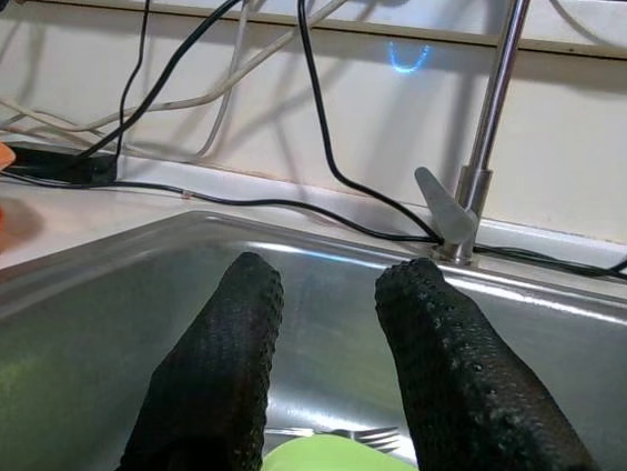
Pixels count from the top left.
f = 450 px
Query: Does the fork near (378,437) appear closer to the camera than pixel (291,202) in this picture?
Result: Yes.
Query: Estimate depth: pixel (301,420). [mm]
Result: 412 millimeters.
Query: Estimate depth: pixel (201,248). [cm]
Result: 38 centimeters.
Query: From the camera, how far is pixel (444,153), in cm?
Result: 46 centimeters.
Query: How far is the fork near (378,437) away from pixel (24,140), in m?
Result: 0.56 meters.
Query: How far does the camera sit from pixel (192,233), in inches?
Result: 15 inches.
